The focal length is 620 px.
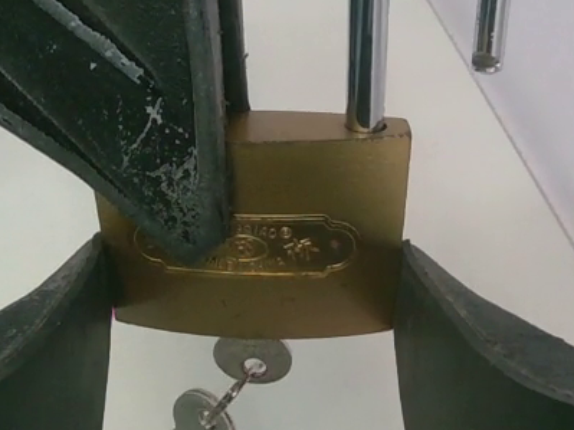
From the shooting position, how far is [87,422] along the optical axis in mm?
108

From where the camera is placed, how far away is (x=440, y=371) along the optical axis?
0.105 metres

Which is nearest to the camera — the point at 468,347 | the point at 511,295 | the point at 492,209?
the point at 468,347

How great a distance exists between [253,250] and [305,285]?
0.045 ft

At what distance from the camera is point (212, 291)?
0.131 m

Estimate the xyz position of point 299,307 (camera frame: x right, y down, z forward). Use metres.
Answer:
(0.003, 0.020, 0.134)

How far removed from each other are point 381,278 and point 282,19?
53.1 centimetres

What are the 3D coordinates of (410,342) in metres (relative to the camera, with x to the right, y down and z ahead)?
(0.024, 0.025, 0.125)

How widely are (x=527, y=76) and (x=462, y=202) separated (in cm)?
20.0

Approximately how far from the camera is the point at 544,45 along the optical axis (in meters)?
0.698

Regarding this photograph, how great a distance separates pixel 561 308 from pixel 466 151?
18.6 centimetres

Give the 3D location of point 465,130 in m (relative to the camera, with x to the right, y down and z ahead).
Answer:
(0.197, -0.094, 0.691)

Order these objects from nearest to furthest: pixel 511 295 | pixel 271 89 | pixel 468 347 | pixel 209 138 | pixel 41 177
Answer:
pixel 468 347, pixel 209 138, pixel 41 177, pixel 271 89, pixel 511 295

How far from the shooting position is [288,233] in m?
0.128

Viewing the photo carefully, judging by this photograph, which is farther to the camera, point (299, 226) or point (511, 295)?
point (511, 295)

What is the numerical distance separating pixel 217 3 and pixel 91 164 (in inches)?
1.52

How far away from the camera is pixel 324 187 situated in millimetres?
125

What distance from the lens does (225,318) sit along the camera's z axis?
0.134 m

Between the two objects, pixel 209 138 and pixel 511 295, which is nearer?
pixel 209 138

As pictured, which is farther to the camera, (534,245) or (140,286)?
(534,245)

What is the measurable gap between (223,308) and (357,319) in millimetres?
29

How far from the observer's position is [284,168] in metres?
0.122

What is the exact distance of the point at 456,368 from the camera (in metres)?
0.097
